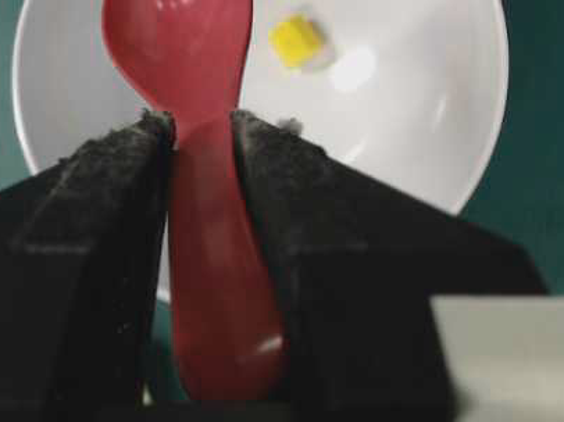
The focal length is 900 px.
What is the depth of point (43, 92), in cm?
29.0
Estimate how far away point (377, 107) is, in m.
0.309
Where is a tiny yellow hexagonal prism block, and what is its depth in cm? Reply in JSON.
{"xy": [296, 40], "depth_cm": 31.7}
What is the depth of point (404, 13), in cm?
30.3
